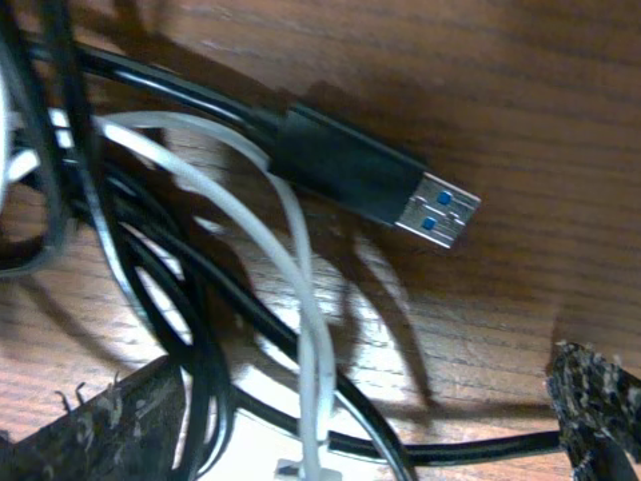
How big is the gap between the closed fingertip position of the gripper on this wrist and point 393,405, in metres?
0.015

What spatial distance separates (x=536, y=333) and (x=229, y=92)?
84 mm

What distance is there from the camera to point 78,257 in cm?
10.3

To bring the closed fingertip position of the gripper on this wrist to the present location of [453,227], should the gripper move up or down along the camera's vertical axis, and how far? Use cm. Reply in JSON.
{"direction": "up", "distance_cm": 3.7}

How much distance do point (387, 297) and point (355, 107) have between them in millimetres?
41

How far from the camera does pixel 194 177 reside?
8.6cm

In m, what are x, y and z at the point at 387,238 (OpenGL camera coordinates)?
(0.015, 0.000, -0.092)

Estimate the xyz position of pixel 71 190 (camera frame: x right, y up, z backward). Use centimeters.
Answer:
(-4.6, 0.9, -8.5)

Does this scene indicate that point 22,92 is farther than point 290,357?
No

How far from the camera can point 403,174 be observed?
0.081m

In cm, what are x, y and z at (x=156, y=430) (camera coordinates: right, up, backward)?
(-3.1, -3.6, -8.5)

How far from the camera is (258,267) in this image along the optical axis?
0.320 feet

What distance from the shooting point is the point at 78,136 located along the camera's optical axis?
0.077m

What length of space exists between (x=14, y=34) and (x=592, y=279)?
115mm

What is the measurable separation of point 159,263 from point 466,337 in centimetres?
6.9

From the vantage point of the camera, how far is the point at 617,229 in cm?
8.5

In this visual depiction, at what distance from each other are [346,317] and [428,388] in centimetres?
2.7

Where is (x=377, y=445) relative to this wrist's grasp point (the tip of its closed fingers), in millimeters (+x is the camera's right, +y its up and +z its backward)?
(5, -13, -4)

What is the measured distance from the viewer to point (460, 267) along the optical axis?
3.61 inches

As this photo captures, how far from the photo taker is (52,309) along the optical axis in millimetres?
108

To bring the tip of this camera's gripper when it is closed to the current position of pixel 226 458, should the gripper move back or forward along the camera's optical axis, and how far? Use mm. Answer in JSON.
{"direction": "forward", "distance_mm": 21}

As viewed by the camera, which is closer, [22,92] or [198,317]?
[22,92]

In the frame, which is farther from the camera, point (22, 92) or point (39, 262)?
point (39, 262)

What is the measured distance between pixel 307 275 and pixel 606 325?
67 mm

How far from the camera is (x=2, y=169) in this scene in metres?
0.082
